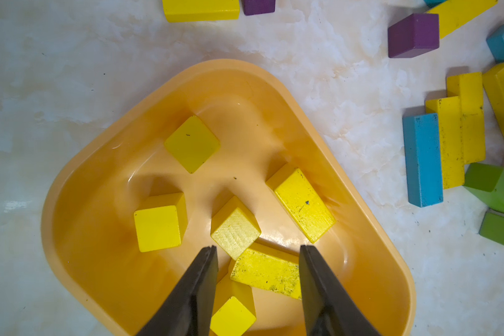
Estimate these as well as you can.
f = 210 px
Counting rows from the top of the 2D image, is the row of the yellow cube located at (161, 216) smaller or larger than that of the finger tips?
smaller

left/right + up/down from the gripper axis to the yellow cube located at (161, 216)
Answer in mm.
left 69 mm and down 26 mm

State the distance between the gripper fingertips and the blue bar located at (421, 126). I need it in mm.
about 215 mm

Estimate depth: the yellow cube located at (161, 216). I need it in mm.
about 152 mm

